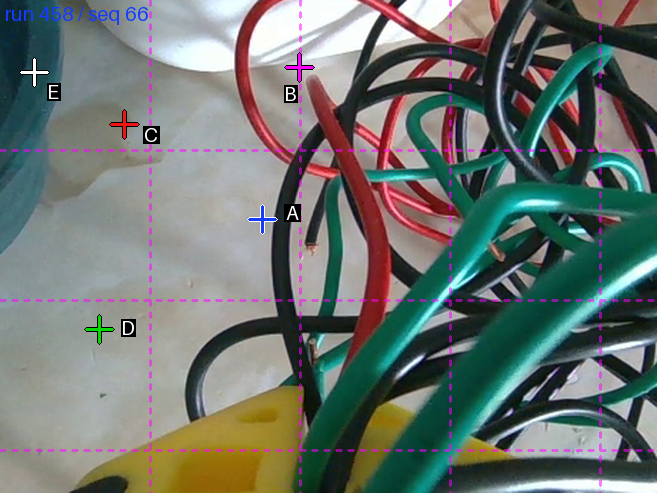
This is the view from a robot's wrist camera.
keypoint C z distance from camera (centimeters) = 17.3
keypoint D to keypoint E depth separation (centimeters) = 5.3
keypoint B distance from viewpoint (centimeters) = 19.8
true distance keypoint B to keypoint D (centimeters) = 11.0
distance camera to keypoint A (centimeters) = 17.9
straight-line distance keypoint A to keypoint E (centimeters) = 8.7
